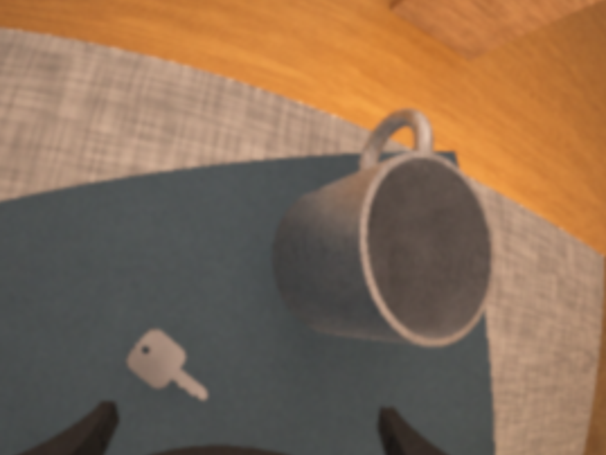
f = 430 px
Operator: depth check: the mug at (406,246) beyond the key at (163,363)?
Robot: yep
Operator: depth from camera for point (219,100)
Give it in inches.
Robot: 8.8 in
Operator: Can you measure point (451,411) to the key at (163,363)? Give it in inches.
Robot: 8.0 in
